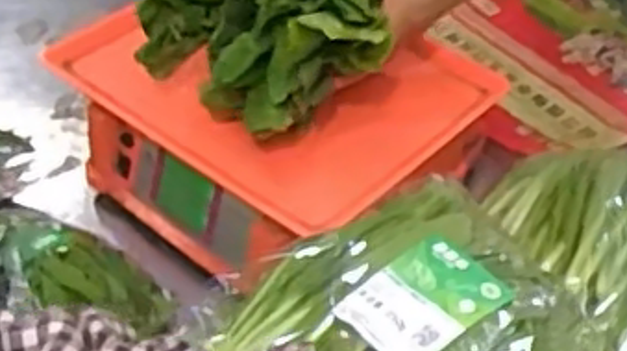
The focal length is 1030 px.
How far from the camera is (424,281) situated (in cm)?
54.1

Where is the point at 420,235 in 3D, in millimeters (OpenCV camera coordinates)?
(59, 33, 565)

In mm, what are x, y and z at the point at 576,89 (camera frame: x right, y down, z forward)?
(261, -86, 1007)

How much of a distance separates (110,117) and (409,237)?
1.159 ft

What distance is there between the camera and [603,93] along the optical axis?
100.7 centimetres

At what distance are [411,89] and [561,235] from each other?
0.575 feet

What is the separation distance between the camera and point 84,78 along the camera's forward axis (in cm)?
83.7

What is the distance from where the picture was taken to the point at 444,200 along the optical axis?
59.7 centimetres

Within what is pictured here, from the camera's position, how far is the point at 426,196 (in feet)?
1.979

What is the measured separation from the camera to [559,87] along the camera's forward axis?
1.011 metres

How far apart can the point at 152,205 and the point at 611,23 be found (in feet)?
1.776

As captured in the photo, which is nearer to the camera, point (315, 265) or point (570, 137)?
point (315, 265)

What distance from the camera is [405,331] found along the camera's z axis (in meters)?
0.518

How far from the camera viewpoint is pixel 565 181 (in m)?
0.790

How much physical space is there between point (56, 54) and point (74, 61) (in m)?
0.026

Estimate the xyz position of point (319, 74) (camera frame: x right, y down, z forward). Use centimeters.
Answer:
(0.4, -7.0, 72.5)

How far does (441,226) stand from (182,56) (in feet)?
0.923

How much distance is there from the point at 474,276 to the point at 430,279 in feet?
0.077

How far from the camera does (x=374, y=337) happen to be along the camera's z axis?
1.698ft
